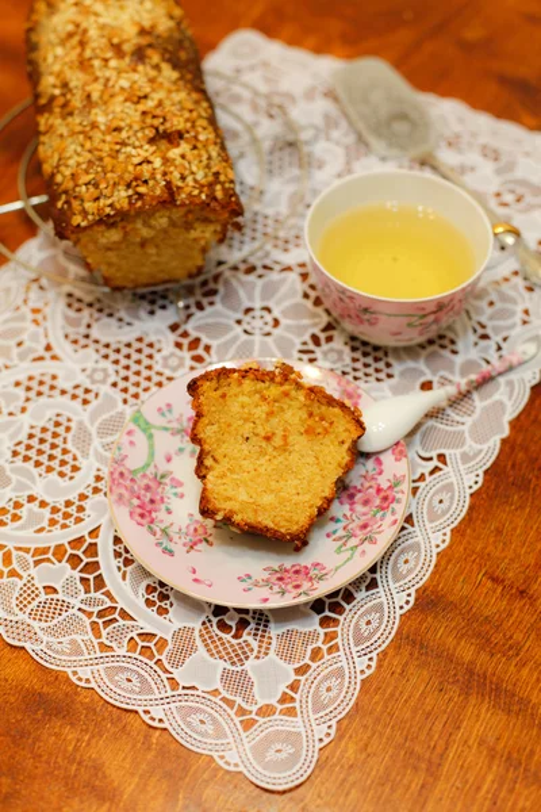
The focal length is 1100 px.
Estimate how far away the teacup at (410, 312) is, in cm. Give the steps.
Edge pixels: (305, 245), (493, 245)
Physical size ≈ 10.1 cm
Size in the image = 493 − 305 = 188 px
Depth = focal length × physical size ÷ size in the image = 1100 × 10.1 ÷ 188 = 59.1 cm
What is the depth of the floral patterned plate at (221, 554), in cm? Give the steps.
Edge pixels: (107, 485), (409, 485)
Physical size ≈ 14.3 cm
Size in the image = 409 − 107 = 302 px
Depth = focal length × physical size ÷ size in the image = 1100 × 14.3 ÷ 302 = 52.1 cm
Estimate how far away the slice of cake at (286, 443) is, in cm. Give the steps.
Edge pixels: (279, 362), (279, 542)
Physical size ≈ 8.5 cm
Size in the image = 542 − 362 = 180 px
Depth = focal length × physical size ÷ size in the image = 1100 × 8.5 ÷ 180 = 51.9 cm
